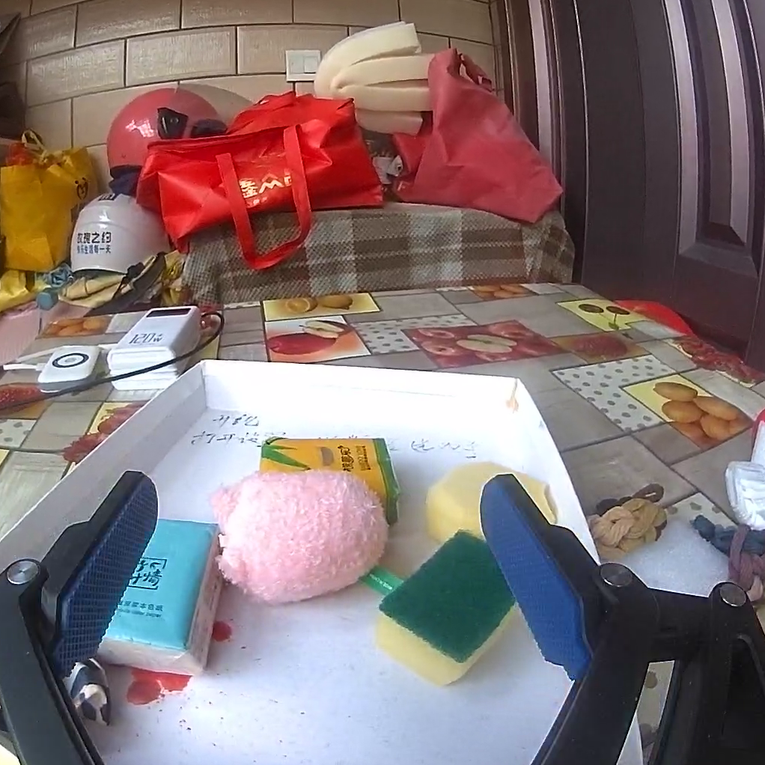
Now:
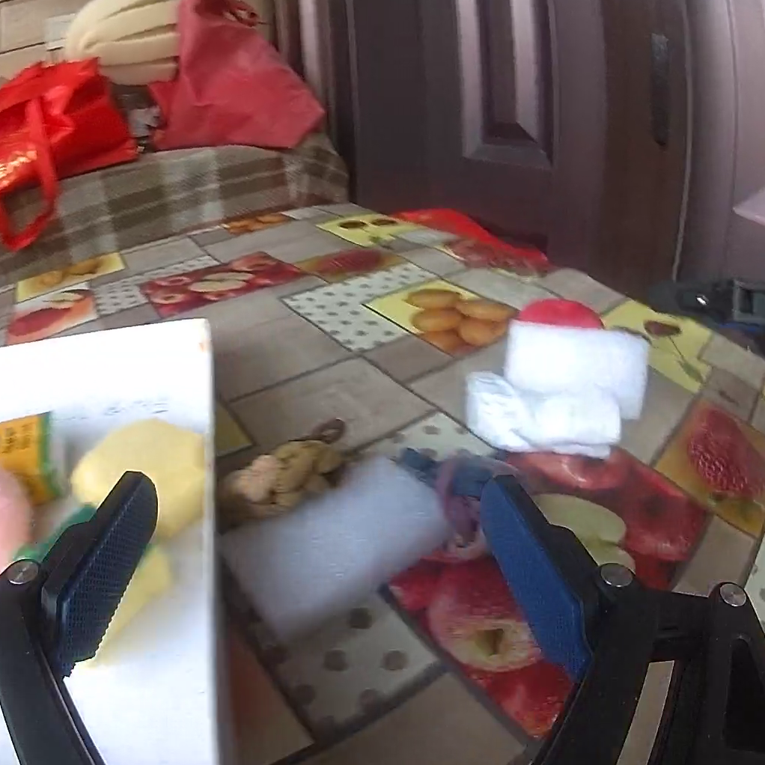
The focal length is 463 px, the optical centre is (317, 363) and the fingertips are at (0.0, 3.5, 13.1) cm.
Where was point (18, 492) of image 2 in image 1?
[382, 512]
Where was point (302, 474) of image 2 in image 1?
[647, 525]
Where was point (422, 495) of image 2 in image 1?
[714, 554]
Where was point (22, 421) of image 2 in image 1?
[353, 443]
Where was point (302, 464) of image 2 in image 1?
[647, 517]
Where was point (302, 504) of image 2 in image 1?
[635, 551]
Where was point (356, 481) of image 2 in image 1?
[666, 538]
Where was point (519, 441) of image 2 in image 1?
[763, 522]
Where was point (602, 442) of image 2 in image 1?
out of view
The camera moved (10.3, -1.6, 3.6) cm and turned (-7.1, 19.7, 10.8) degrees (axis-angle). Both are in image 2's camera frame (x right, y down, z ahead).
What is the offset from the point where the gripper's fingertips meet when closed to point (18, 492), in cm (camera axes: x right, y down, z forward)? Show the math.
In image 1: (382, 512)
Lens distortion: too large to triangulate
Depth by eye ~ 17.0 cm
Right of the camera ~ -13.4 cm
Down from the camera ~ 5.8 cm
From the fingertips = (right, down, depth) - fingertips = (-13.4, 5.8, 17.0) - (0.0, 3.5, 13.1) = (-13.4, 2.3, 3.9) cm
Would the fingertips close on that exact spot? no
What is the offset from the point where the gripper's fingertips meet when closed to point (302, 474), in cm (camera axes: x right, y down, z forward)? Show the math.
In image 1: (647, 525)
Lens distortion: too large to triangulate
Depth by eye ~ 17.7 cm
Right of the camera ~ -0.6 cm
Down from the camera ~ 4.4 cm
From the fingertips = (right, down, depth) - fingertips = (-0.6, 4.4, 17.7) - (0.0, 3.5, 13.1) = (-0.6, 0.9, 4.6) cm
Would the fingertips close on that exact spot? no
